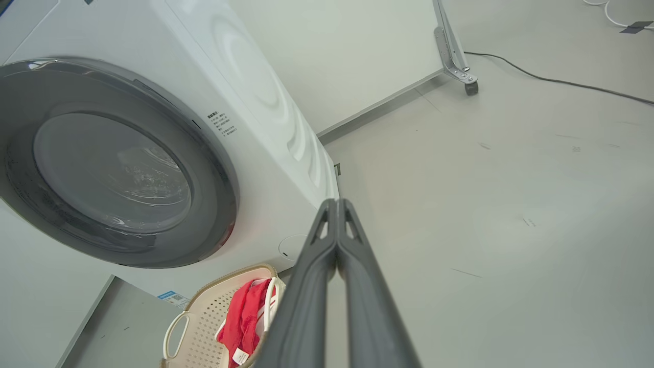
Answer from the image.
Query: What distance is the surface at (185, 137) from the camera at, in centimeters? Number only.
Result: 38.4
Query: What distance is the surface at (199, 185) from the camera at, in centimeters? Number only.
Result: 45.6
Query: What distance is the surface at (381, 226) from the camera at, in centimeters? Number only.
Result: 64.3
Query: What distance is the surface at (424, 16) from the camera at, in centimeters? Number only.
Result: 81.6
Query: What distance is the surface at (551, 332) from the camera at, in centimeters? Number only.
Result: 34.4
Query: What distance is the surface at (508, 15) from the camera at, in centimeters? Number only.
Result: 114.3
